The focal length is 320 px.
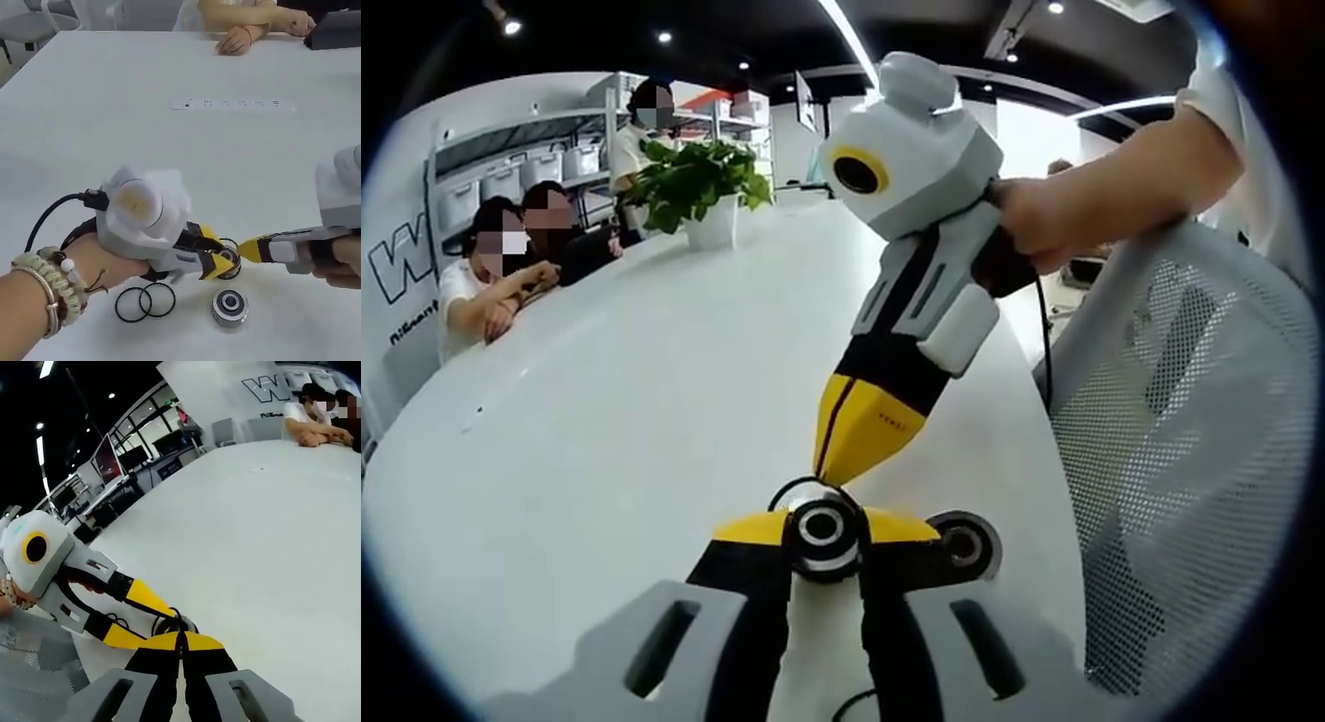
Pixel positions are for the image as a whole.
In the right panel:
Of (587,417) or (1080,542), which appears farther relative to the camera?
(587,417)

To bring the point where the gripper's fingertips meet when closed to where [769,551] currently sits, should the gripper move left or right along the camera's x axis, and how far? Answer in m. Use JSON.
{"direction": "left", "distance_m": 0.022}

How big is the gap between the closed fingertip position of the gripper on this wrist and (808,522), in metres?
0.02

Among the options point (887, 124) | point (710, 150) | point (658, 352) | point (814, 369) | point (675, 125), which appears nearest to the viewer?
point (887, 124)

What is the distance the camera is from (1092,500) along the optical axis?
13.6 centimetres

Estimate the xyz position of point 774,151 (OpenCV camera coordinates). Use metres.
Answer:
(-1.067, -3.708, 4.562)

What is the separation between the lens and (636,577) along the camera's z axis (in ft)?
0.36

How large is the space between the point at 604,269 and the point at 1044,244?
1010 mm

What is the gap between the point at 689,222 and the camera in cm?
66.9

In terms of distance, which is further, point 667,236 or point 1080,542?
point 667,236

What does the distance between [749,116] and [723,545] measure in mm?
4792

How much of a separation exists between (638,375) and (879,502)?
0.24 m

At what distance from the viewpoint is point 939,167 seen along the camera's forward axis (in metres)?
0.10

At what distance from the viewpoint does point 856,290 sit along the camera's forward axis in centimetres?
39.8

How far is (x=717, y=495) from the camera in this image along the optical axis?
157 mm

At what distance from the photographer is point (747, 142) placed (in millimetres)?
3460

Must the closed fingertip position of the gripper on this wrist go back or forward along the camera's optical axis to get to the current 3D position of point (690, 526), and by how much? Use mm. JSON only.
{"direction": "forward", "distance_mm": 24}

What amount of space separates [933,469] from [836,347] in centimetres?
14.6

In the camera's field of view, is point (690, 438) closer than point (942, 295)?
No

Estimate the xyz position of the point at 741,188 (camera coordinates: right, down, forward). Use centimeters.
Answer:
(-22.6, -42.3, 65.3)

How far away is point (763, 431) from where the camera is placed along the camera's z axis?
0.20 m

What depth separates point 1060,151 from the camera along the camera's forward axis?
3547 millimetres

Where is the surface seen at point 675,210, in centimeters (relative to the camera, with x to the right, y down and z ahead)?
(-37.9, -36.8, 61.6)

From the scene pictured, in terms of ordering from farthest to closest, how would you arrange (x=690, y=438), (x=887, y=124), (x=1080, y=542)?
(x=690, y=438) > (x=1080, y=542) > (x=887, y=124)

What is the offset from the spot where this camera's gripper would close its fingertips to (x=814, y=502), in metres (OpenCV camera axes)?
(-0.012, 0.000, 0.012)

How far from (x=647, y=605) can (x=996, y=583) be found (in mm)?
140

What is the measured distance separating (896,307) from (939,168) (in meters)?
0.07
